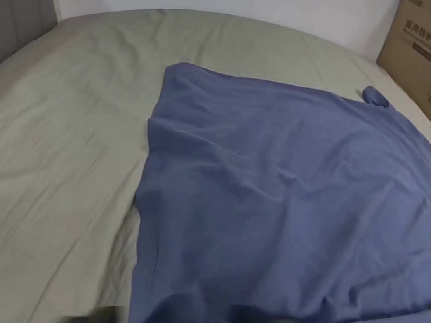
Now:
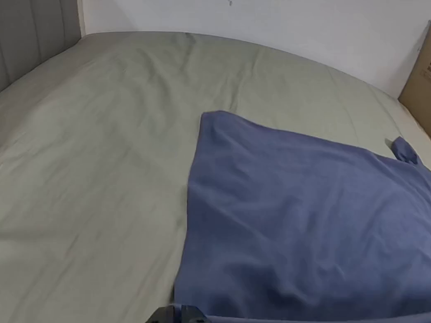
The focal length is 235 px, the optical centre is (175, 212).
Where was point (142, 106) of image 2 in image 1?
[113, 68]
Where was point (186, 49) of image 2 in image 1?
[157, 22]
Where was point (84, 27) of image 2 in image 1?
[60, 12]
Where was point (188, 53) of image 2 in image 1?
[159, 25]
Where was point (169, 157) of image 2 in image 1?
[135, 101]
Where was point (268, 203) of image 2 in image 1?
[226, 129]
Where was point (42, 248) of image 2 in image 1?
[21, 181]
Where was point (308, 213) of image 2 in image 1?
[267, 137]
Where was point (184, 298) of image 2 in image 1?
[144, 203]
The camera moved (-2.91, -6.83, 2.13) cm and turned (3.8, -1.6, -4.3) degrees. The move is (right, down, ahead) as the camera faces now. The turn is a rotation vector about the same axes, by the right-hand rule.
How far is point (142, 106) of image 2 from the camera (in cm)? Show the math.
Match in image 1: (113, 68)
Lens distortion: too large to triangulate
Estimated depth: about 36.4 cm
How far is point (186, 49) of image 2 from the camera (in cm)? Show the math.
Match in image 1: (157, 22)
Lens distortion: too large to triangulate
Estimated depth: about 58.4 cm
